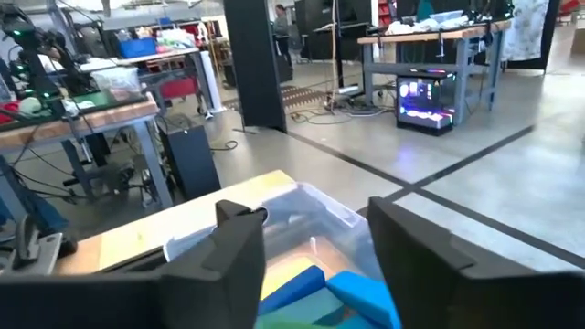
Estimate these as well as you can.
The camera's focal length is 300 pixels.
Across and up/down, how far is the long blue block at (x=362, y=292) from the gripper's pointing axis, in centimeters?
4.0 cm right, 10.4 cm down.
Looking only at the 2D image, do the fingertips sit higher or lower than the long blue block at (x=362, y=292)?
Higher.
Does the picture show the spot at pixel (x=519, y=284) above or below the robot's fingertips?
Below.
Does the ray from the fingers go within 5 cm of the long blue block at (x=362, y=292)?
No.
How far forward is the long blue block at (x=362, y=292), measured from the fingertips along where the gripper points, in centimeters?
7.1 cm.
